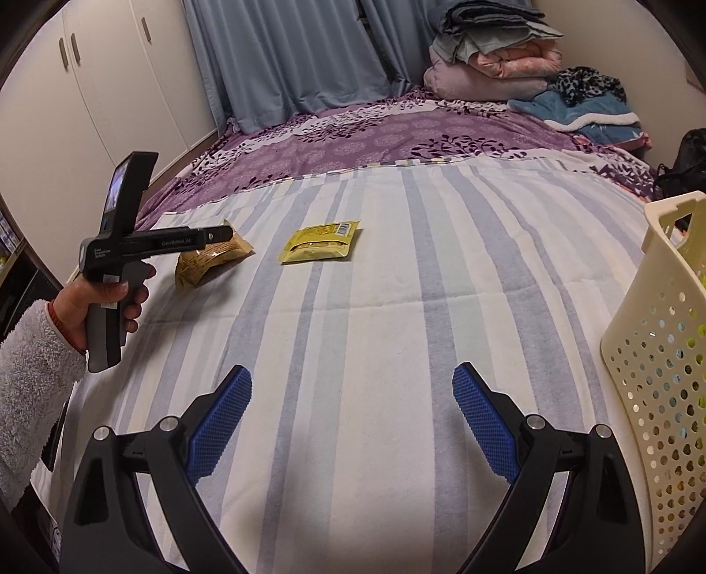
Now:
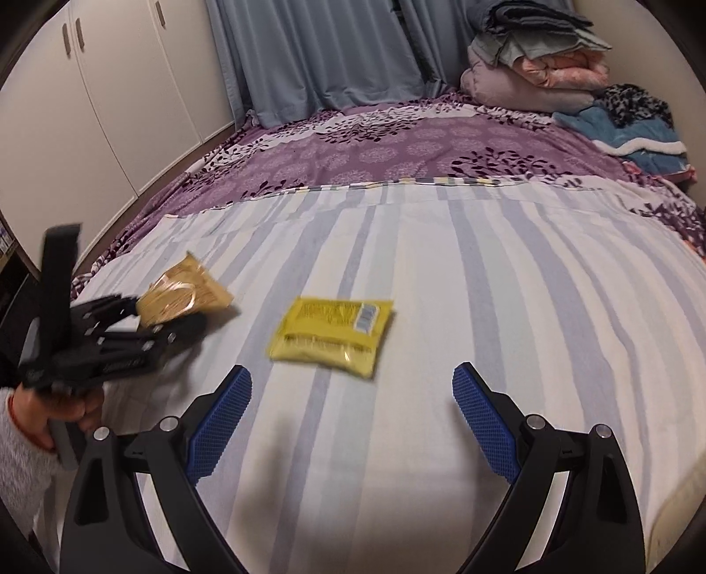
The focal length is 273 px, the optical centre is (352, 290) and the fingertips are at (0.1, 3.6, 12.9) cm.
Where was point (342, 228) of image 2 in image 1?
[323, 194]
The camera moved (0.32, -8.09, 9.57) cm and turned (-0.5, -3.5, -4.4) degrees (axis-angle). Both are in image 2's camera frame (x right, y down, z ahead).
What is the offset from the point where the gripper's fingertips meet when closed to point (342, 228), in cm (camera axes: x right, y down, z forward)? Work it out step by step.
In image 1: (323, 194)
Lens distortion: too large to triangulate
Depth ≈ 28.7 cm
Right of the camera ≈ -1.0 cm
Down from the camera ≈ -6.7 cm
Offset = (right, down, depth) - fingertips = (-1.0, -6.7, 28.7) - (0.1, 3.6, 12.9) = (-1.1, -10.3, 15.8) cm
Would the fingertips close on that exact spot? no
